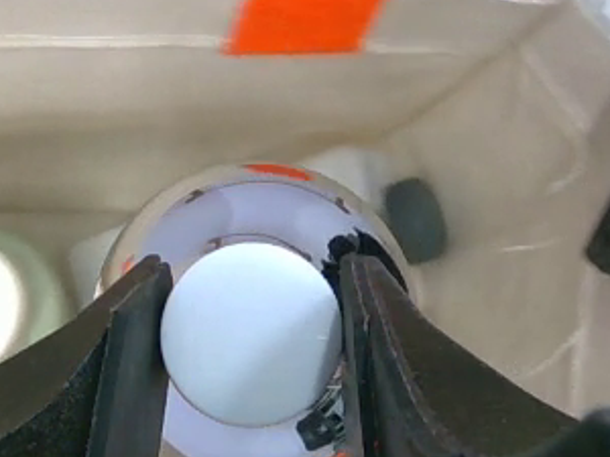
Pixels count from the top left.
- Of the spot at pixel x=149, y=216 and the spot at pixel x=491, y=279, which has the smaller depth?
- The spot at pixel x=149, y=216, I think.
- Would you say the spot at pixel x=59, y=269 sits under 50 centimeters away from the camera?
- Yes.
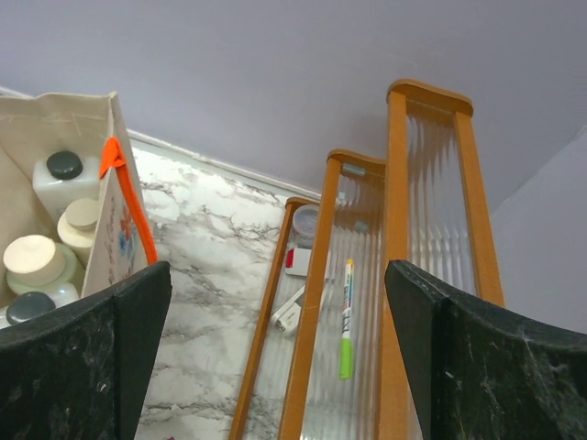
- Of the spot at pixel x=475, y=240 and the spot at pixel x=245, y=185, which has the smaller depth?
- The spot at pixel x=475, y=240, I think.
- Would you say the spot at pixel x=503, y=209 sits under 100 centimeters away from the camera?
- Yes.
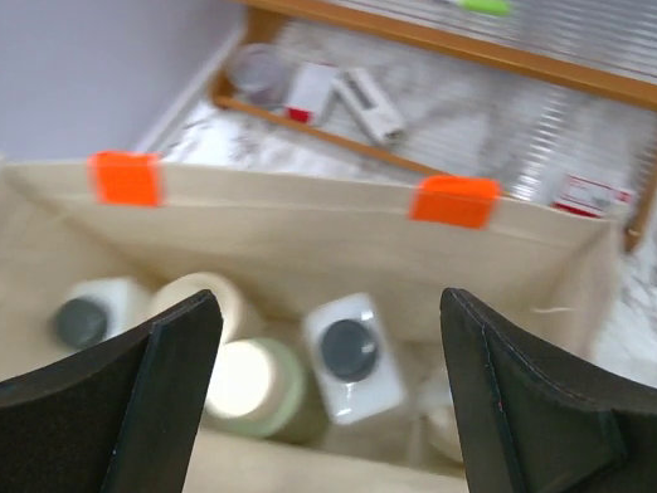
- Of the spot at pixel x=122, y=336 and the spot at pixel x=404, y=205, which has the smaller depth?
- The spot at pixel x=122, y=336, I think.
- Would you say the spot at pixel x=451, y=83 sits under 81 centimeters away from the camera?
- Yes.
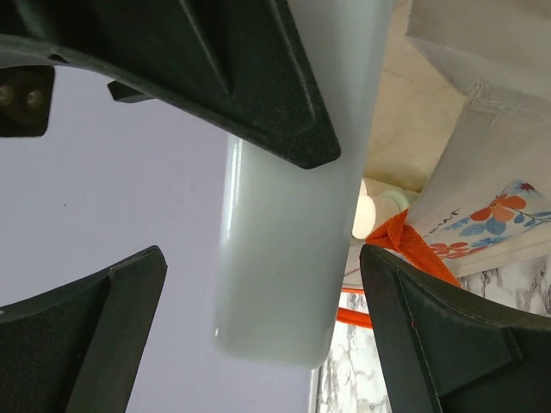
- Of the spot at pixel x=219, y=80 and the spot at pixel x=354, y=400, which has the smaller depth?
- The spot at pixel x=219, y=80, I think.
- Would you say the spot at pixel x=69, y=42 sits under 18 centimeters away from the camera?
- Yes.
